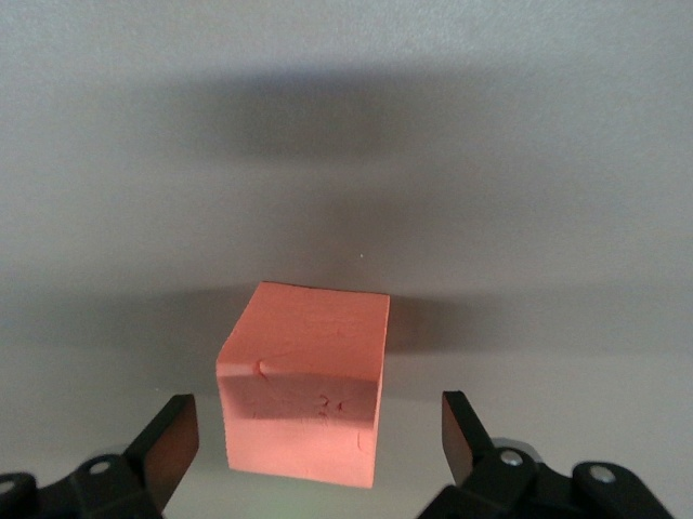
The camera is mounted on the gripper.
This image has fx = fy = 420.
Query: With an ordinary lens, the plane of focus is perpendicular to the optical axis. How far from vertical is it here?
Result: 63 deg
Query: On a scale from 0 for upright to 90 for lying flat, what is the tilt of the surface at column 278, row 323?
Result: 4 deg
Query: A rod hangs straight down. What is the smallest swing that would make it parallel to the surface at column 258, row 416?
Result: 89 deg
